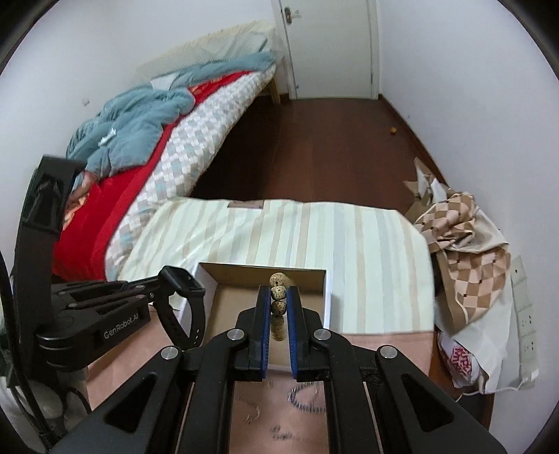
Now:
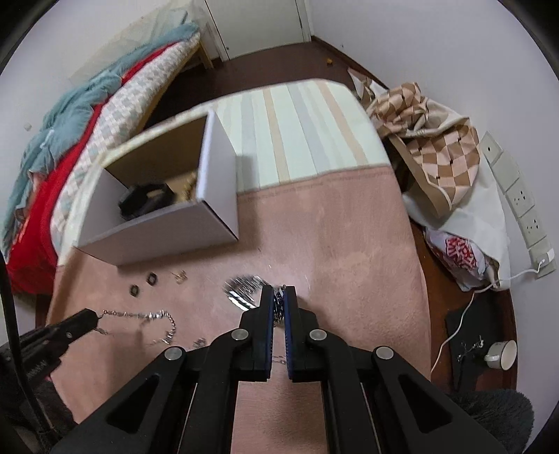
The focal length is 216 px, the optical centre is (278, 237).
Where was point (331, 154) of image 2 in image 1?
[397, 315]
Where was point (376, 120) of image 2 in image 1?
[431, 235]
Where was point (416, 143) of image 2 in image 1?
[456, 255]
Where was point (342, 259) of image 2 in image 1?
hidden
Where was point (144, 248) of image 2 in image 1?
hidden
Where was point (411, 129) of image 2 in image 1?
[457, 244]
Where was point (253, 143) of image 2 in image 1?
[342, 283]
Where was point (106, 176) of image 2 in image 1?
[201, 271]
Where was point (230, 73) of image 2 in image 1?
[296, 117]
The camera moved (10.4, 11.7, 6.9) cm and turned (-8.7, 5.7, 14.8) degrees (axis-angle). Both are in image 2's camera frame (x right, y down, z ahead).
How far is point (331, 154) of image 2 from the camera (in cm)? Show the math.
Match in image 1: (397, 315)
Lens distortion: too large to triangulate
Depth ≈ 21.7 cm
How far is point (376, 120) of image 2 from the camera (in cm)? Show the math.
Match in image 1: (431, 235)
Lens distortion: too large to triangulate
Depth ≈ 46.3 cm
